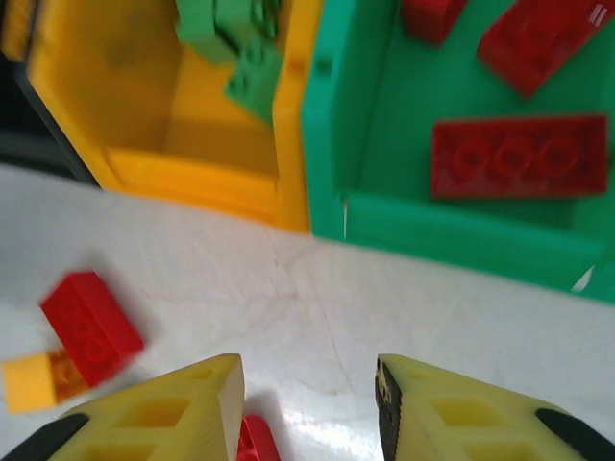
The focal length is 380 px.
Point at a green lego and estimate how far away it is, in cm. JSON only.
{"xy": [253, 84], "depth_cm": 18.0}
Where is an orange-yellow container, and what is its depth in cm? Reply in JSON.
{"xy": [139, 106], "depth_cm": 20.3}
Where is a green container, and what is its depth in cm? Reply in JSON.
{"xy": [381, 85], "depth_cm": 19.0}
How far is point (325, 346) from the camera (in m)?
0.20
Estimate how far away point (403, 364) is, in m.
0.08
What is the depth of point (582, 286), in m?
0.14
